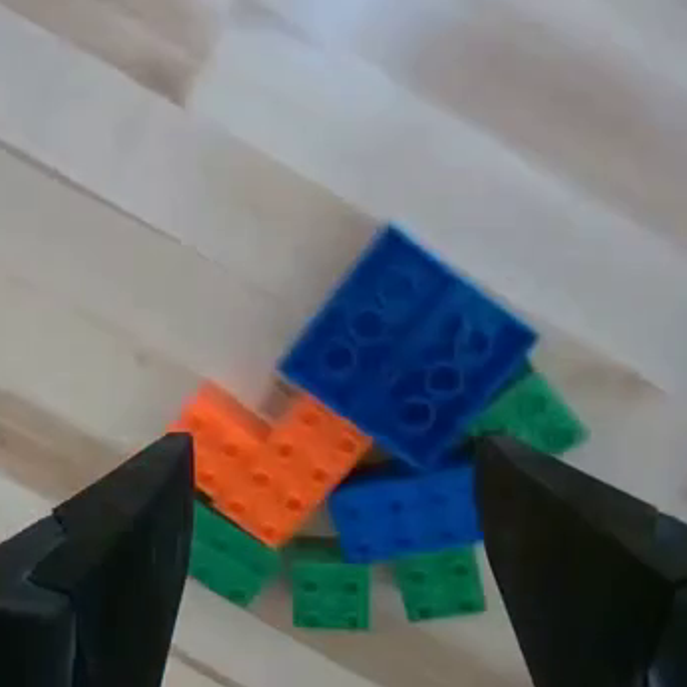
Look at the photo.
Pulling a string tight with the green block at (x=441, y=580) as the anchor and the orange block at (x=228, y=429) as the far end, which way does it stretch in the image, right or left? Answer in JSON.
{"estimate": "left"}
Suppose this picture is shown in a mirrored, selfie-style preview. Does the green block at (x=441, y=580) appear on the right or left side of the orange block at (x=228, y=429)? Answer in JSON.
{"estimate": "left"}
